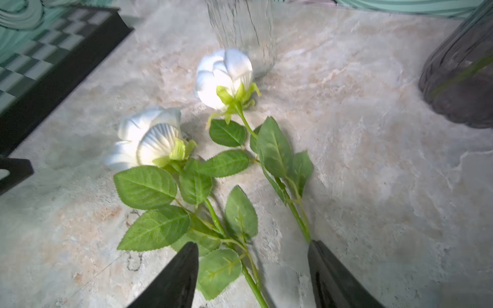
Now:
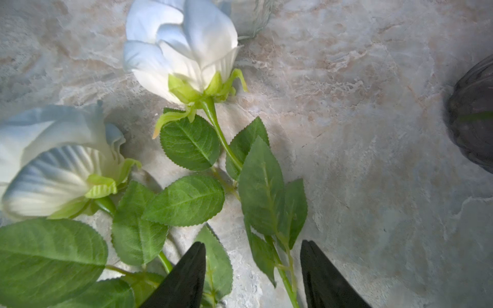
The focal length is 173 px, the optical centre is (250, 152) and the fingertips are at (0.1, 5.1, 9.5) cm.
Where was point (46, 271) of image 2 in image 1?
[146, 192]
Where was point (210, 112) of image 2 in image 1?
[239, 110]
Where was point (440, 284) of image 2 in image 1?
[458, 229]
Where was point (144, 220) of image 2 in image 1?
[198, 177]
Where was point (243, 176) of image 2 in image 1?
[259, 139]
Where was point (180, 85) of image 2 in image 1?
[222, 91]
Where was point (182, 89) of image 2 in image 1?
[222, 94]
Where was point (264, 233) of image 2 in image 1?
[275, 175]
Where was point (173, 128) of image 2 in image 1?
[216, 128]
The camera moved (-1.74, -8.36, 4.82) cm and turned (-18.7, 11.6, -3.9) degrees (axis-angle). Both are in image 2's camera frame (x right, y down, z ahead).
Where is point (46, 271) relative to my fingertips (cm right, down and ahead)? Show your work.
Match in image 1: (146, 192)
Lens distortion: small
With the camera's turn undone = (146, 192) rotated by (18.7, -11.6, 3.9) degrees = (92, 127)
Parallax in y = 127 − 271 = -144 px
Pixels from centre = 127 − 152 = -25 px
Depth = (focal length × move down − pixels from centre × move ahead) ÷ parallax = (173 × (-8.36) − (-25) × 4.82) ÷ (-144) = (-1446.28 − (-120.5)) ÷ (-144) = -1325.78 ÷ (-144) = 9.2 cm
Right of the camera ≈ -10.9 cm
Down from the camera ≈ 6.0 cm
From the fingertips = (right, down, depth) − fingertips = (-10.9, 6.0, 9.2) − (0.1, 5.1, 9.5) = (-11.0, 0.9, -0.3) cm
Would closing now pinch that exact spot? no
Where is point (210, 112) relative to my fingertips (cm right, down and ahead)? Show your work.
Match in image 1: (239, 110)
Lens distortion: small
With the camera's turn undone = (239, 110) rotated by (18.7, -11.6, 3.9) degrees = (204, 37)
Parallax in y = 37 − 112 = -75 px
Pixels from centre = 37 − 152 = -115 px
Depth = (focal length × move down − pixels from centre × move ahead) ÷ parallax = (173 × (-8.36) − (-115) × 4.82) ÷ (-75) = (-1446.28 − (-554.3)) ÷ (-75) = -891.98 ÷ (-75) = 11.9 cm
Right of the camera ≈ -2.7 cm
Down from the camera ≈ -2.5 cm
From the fingertips = (right, down, depth) − fingertips = (-2.7, -2.5, 11.9) − (0.1, 5.1, 9.5) = (-2.8, -7.6, 2.4) cm
Would closing now pinch that exact spot? no
